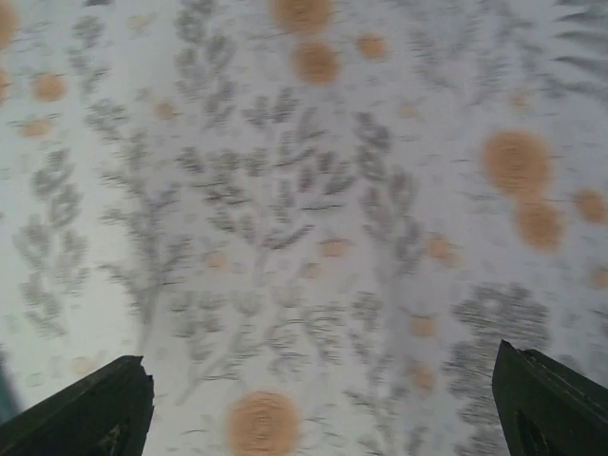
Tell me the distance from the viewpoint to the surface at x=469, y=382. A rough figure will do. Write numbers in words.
twenty-three centimetres
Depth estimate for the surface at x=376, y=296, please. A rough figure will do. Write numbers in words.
twenty-three centimetres
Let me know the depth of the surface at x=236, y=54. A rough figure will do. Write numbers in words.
twenty-six centimetres
